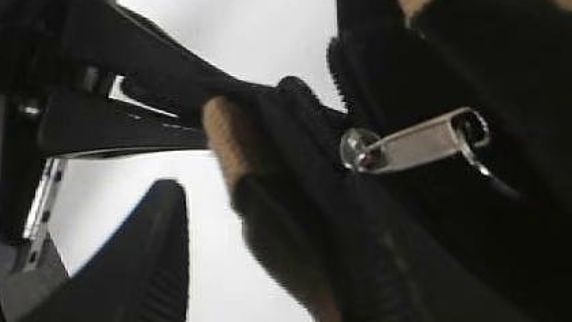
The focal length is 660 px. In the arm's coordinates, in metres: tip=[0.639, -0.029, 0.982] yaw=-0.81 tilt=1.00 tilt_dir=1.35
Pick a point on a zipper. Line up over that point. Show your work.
Zipper: at (410, 146)
Where the gripper would land: (321, 240)
Offset right in the image ≈ 0.021 m
Offset up in the image ≈ 0.016 m
Image right, in the arm's axes = (cos(yaw), sin(yaw)) = (cos(-0.81), sin(-0.81)) = (0.689, -0.724)
Image up, in the arm's axes = (-sin(yaw), cos(yaw)) = (0.724, 0.689)
Move = offset right × image right + offset up × image up = 0.021 × (0.689, -0.724) + 0.016 × (0.724, 0.689) = (0.026, -0.004) m
Target = tip + move = (0.639, -0.029) + (0.026, -0.004) = (0.665, -0.033) m
Distance to move = √(0.026² + (-0.004)²) = 0.026 m
Lined up to begin with (within 0.02 m)? 0.026 ≥ 0.02, so no
